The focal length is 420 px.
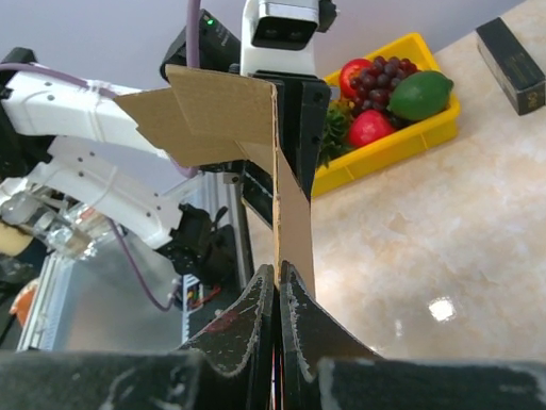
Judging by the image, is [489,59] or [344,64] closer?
[489,59]

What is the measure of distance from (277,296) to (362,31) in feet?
2.562

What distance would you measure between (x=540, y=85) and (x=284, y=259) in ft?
1.871

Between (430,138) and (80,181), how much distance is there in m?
0.493

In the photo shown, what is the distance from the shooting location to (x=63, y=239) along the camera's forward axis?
969mm

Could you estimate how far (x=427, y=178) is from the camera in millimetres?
616

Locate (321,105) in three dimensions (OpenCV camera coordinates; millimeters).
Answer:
(37, -74, 312)

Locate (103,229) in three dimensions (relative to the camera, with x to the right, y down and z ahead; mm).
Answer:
(-413, 60, 1033)

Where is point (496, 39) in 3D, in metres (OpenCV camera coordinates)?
(0.350, -0.258, 0.640)

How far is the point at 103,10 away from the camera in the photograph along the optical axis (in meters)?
0.710

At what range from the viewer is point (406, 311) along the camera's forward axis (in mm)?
512

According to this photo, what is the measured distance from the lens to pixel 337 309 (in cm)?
56.6

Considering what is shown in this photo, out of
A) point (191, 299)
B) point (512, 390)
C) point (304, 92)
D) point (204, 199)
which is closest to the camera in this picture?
point (512, 390)

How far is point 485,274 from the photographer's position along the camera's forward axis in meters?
0.485

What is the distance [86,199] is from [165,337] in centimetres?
28.6

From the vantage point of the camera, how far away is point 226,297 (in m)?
0.679

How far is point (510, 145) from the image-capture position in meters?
0.572

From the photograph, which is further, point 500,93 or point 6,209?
point 6,209

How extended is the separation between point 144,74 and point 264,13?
22.76 inches

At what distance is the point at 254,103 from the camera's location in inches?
7.71

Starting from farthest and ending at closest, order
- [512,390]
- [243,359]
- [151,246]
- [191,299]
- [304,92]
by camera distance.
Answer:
[191,299] → [151,246] → [304,92] → [243,359] → [512,390]

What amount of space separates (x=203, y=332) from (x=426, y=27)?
0.859 m

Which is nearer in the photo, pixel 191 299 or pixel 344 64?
pixel 191 299
